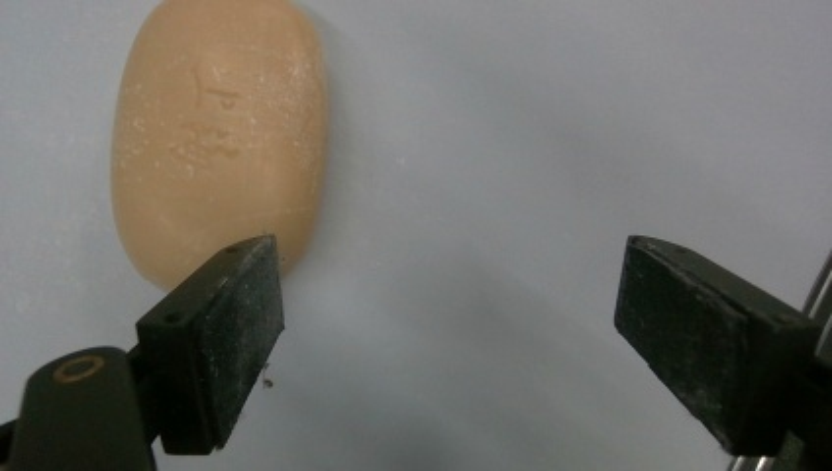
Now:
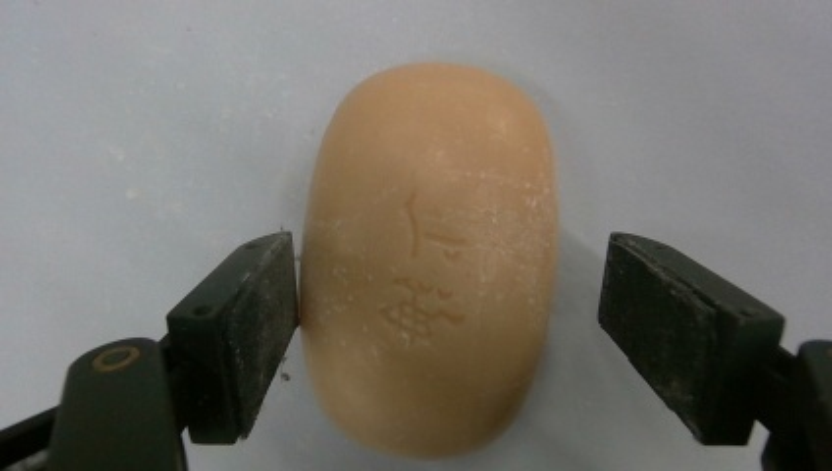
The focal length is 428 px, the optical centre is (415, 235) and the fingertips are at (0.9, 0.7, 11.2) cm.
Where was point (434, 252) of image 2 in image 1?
[213, 102]
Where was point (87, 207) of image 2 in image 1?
out of view
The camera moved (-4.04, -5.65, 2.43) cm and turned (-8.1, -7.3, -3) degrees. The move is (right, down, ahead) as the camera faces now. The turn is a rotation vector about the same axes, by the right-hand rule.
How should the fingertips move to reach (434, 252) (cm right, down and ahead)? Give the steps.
In image 1: (213, 102)
Lens distortion: small
Corrected for the turn = (213, 102) rotated by (8.1, 7.3, 3) degrees = (276, 32)
Disparity in y = 32 − 252 = -220 px
Pixels from centre = 32 − 235 = -203 px
Depth = (focal length × move down − pixels from centre × move ahead) / disparity = (428 × (-5.65) − (-203) × 2.43) / (-220) = (-2418.2 − (-493.29)) / (-220) = -1924.91 / (-220) = 8.7 cm
Right of the camera = (x − centre x) × depth / focal length = (434 − 415) × 8.7 / 428 = 0.4 cm
Down from the camera = (y − centre y) × depth / focal length = (252 − 235) × 8.7 / 428 = 0.3 cm
Offset = (right, down, depth) − fingertips = (0.4, 0.3, 8.7) − (0.9, 0.7, 11.2) = (-0.5, -0.4, -2.5) cm
Would the fingertips close on that exact spot? maybe
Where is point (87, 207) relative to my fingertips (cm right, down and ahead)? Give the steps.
In image 1: out of view, so can't triangulate
Depth by eye ≈ 12.0 cm
Right of the camera = (x − centre x) × depth / focal length = (87 − 415) × 12.0 / 428 = -9.2 cm
Down from the camera = (y − centre y) × depth / focal length = (207 − 235) × 12.0 / 428 = -0.8 cm
Offset = (right, down, depth) − fingertips = (-9.2, -0.8, 12.0) − (0.9, 0.7, 11.2) = (-10.1, -1.5, 0.8) cm
Would the fingertips close on that exact spot? no
